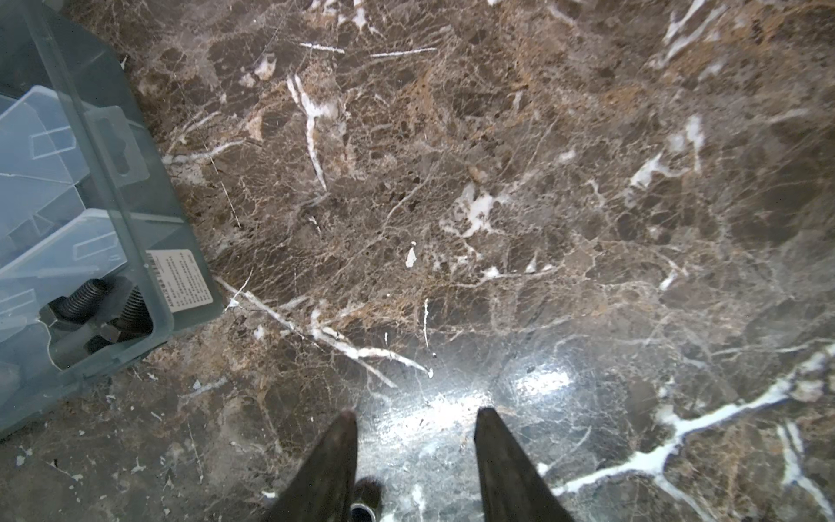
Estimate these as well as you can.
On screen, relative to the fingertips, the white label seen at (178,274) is higher.
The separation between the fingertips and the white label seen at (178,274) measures 16cm.
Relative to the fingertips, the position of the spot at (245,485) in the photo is lower.
